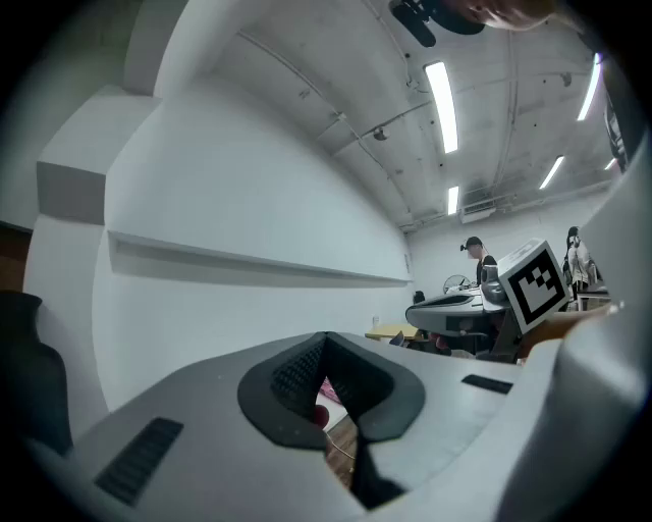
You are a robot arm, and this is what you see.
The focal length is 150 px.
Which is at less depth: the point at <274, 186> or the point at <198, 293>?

The point at <198, 293>, by the look of it.

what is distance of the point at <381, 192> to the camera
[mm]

It's 2639 millimetres away.

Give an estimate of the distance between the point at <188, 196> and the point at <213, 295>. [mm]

About 520 millimetres, straight-line.

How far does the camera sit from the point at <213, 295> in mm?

It's roughly 710 millimetres from the lens.

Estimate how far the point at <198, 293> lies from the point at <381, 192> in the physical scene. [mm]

It comes to 2973 millimetres.

